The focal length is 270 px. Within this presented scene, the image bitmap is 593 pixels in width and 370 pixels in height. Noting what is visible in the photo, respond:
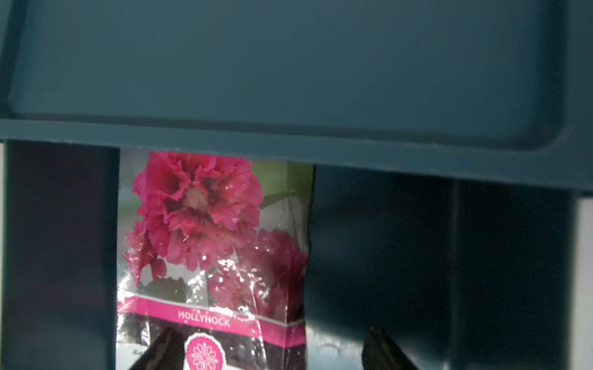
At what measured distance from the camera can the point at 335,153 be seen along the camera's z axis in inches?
2.56

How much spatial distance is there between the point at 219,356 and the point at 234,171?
91mm

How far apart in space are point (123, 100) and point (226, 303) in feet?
0.335

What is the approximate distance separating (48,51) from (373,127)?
117 millimetres

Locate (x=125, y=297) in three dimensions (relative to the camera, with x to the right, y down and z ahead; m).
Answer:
(-0.099, 0.061, 0.145)

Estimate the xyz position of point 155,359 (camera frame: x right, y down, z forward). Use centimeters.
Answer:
(-4.1, 4.8, 7.4)

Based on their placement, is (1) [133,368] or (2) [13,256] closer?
(1) [133,368]

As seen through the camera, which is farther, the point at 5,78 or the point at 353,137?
the point at 5,78

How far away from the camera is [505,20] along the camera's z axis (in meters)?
0.069

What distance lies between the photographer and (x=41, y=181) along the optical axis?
4.41 inches

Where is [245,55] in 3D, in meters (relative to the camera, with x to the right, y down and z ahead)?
(-0.015, -0.035, 0.078)

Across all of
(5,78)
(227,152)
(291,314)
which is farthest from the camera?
(291,314)

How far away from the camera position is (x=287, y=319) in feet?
0.442

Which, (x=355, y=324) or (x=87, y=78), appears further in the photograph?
(x=355, y=324)

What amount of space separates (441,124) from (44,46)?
0.134 metres

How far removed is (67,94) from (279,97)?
0.077 m

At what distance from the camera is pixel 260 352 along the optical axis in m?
0.135

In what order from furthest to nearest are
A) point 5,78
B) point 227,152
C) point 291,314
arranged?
point 291,314 > point 5,78 > point 227,152

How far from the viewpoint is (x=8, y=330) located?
101mm

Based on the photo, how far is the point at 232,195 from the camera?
0.139 meters

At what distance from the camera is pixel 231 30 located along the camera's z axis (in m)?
0.080

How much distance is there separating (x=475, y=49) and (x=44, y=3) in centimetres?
14.5

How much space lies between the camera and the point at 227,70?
7.8cm
